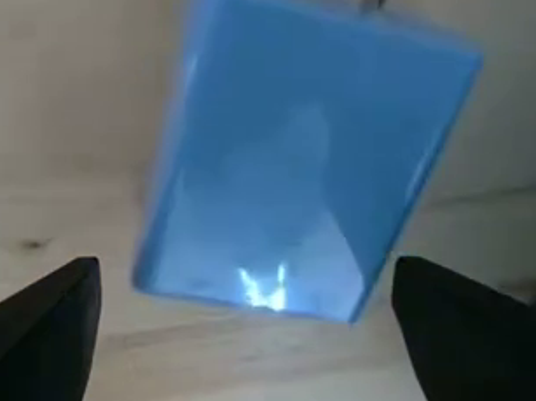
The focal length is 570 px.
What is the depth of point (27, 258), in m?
0.127
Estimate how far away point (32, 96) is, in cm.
10.9
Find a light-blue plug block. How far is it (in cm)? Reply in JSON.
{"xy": [301, 152], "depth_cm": 8.8}
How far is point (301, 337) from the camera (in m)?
0.145
